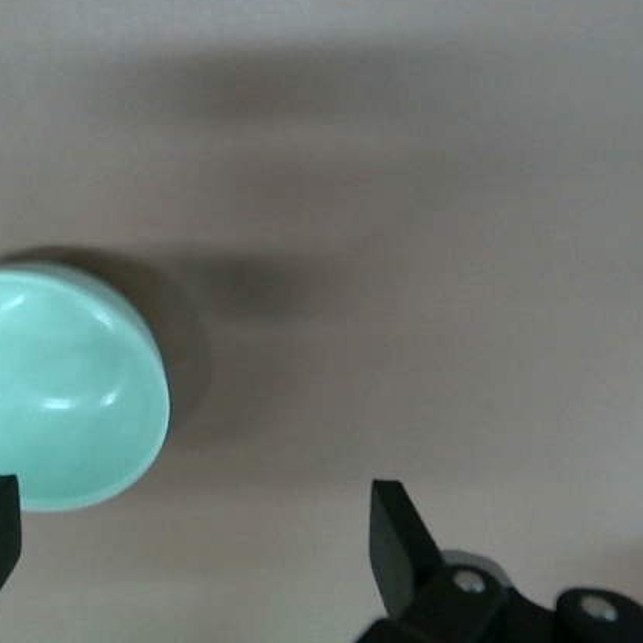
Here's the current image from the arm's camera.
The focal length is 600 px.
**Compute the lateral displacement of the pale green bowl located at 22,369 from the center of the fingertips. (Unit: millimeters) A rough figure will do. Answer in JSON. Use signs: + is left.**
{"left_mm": 109}

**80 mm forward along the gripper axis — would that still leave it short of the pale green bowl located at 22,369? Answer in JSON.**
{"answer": true}

